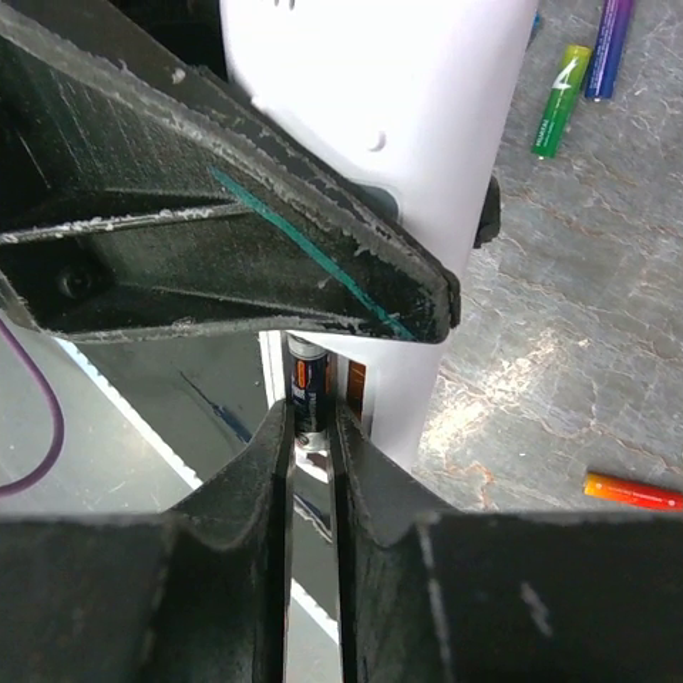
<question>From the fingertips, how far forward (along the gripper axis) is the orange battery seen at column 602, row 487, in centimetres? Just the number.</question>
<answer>3.3</answer>
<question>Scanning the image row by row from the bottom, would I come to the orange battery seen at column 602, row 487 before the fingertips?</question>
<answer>yes</answer>
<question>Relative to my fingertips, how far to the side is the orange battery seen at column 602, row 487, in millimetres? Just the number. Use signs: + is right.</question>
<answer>140</answer>
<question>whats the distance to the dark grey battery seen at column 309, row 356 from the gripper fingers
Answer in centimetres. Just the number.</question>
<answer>2.5</answer>
